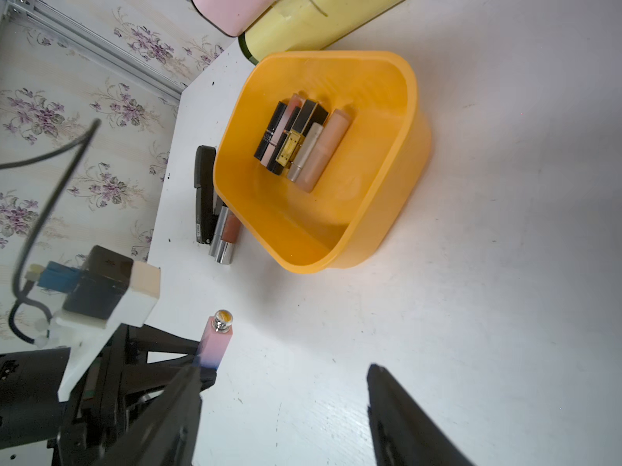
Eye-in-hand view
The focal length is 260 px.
in this photo, which way does the black lipstick have to slide to end up at the orange-yellow storage box at [388, 225]: right or left?
Answer: right
The silver cap at [226, 236] stays where it is. Does the orange-yellow storage box at [388, 225] need to be moved left or right to reach it?
Answer: left
With respect to the camera, is the orange-yellow storage box at [388, 225] moved farther or closer when it's brought to the black lipstick?
Answer: farther
